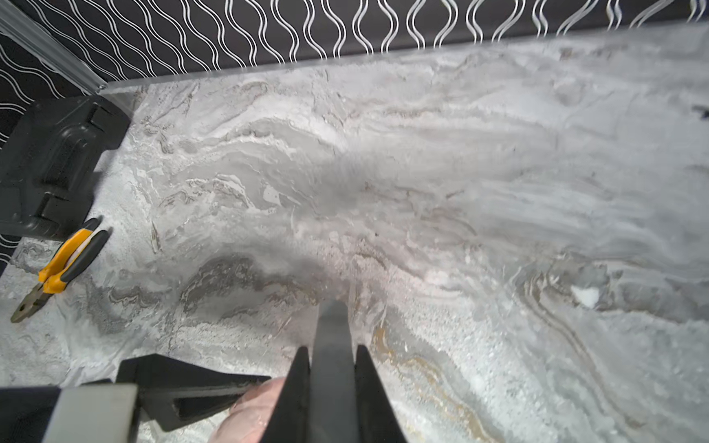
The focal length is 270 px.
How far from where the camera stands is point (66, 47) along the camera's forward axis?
0.51 metres

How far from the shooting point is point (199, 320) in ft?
1.08

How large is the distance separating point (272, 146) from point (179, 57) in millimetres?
317

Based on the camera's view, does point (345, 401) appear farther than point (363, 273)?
No

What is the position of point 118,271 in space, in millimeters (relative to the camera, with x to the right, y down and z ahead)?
(-344, 67, 377)

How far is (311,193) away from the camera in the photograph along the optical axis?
0.36m

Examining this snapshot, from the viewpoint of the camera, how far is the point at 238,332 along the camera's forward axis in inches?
12.51

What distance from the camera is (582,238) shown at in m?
0.29

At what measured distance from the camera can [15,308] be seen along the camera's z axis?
1.269 ft

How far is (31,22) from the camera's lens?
0.45 meters

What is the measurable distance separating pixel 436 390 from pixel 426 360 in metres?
0.02

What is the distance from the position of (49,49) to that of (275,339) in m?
0.71

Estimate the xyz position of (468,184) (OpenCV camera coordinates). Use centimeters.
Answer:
(13.2, -4.2, 32.8)

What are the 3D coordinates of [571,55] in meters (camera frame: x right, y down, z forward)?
(0.276, -0.198, 0.360)

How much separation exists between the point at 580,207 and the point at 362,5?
0.37 metres

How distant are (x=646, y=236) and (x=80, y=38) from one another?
916mm

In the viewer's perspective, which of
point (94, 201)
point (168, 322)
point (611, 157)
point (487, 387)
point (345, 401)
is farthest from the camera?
point (94, 201)

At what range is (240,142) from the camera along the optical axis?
41.4 cm

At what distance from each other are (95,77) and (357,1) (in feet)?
2.01

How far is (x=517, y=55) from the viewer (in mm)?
375

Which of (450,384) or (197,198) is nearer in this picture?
(450,384)

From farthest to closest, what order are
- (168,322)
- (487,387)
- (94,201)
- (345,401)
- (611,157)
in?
(94,201) → (168,322) → (611,157) → (487,387) → (345,401)
